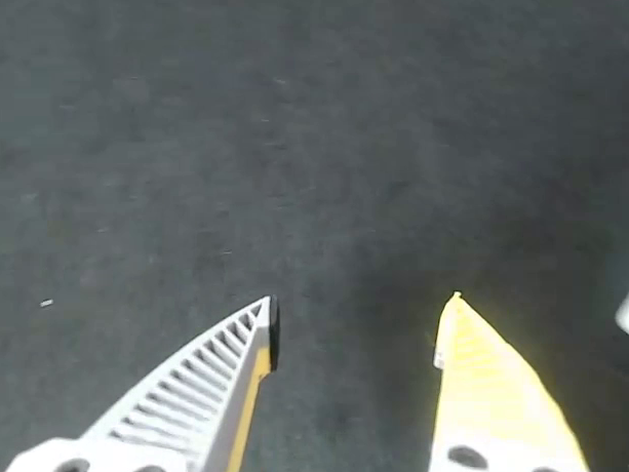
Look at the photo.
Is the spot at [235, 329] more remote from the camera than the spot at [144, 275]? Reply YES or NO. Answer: NO.
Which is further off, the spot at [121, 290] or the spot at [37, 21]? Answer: spot at [37, 21]
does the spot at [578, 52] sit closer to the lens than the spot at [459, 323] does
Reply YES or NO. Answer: NO.
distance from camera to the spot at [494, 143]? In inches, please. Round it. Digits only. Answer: 7
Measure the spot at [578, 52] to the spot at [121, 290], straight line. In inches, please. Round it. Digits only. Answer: 8
